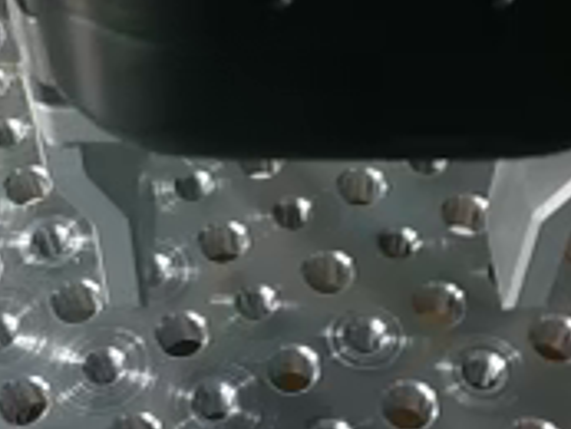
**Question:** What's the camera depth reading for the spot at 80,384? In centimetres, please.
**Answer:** around 16.7 cm

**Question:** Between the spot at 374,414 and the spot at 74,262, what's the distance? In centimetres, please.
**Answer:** around 6.1 cm

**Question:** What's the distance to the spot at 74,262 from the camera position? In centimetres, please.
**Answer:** around 18.1 cm

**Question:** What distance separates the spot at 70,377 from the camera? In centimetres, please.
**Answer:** around 16.7 cm

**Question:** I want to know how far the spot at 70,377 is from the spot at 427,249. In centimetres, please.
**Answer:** around 6.7 cm

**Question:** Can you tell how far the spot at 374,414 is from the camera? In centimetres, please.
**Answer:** around 16.3 cm

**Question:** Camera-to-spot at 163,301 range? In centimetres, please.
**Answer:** around 17.6 cm

